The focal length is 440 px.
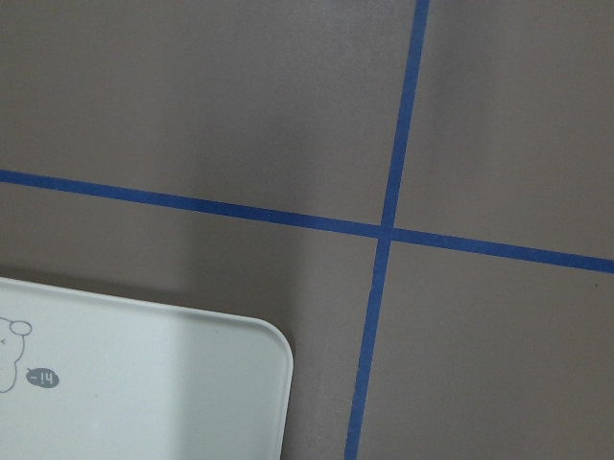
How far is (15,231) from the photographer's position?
362mm

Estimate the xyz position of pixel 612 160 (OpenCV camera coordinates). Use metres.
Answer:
(0.230, -0.051, 0.332)

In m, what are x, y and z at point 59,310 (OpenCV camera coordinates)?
(-0.202, 0.067, 0.360)

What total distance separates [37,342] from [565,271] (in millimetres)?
423

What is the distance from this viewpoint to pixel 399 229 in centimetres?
34.4

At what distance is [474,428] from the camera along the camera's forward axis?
34.6 centimetres

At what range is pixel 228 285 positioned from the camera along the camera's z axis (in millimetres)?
353

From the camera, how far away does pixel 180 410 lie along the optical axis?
0.356m

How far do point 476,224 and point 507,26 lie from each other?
15.2 cm

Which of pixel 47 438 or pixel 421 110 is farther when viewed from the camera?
pixel 47 438

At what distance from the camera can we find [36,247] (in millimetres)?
361

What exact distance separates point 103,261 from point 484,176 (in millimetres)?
308

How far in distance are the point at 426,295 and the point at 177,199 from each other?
21.0 cm

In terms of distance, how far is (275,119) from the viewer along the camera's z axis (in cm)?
34.6

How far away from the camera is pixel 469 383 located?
1.133 ft

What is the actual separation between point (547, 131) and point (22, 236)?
42.3 centimetres

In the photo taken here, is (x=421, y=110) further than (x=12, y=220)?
No

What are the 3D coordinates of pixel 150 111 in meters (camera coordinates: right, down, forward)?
(-0.125, -0.093, 0.352)

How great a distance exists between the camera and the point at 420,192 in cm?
34.2

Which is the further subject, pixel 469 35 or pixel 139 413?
pixel 139 413

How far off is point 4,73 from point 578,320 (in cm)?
49.5
